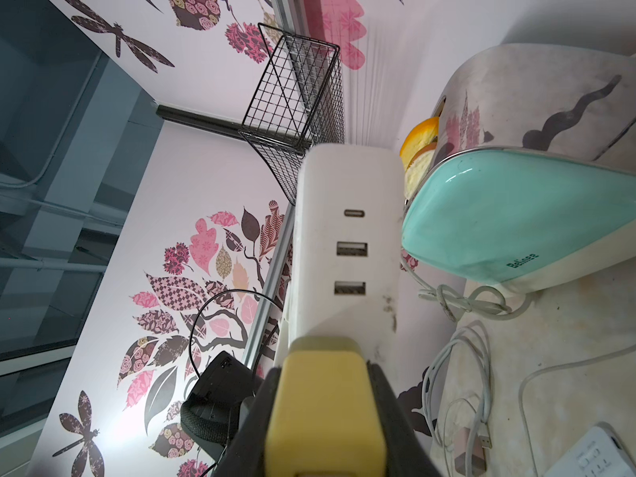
Which lies at a shorter distance from the camera: the yellow plug located at <325, 405> or the point at <202, 390>? -> the yellow plug located at <325, 405>
how far the yellow plug located at <325, 405> from the point at <354, 133>
(in cm) Roughly is fine. -> 64 cm
Which object lies further away from the lens, the point at <92, 453> or the point at <631, 43>? -> the point at <92, 453>
the camera and the point at <85, 342> more than 50 cm apart? Yes or no? -> yes
Is the point at <354, 133> in front of the point at <632, 132>, as seen from the camera? Yes or no? -> no
does the point at <173, 245> sit further than 130 cm away from the lens
Yes or no? -> no
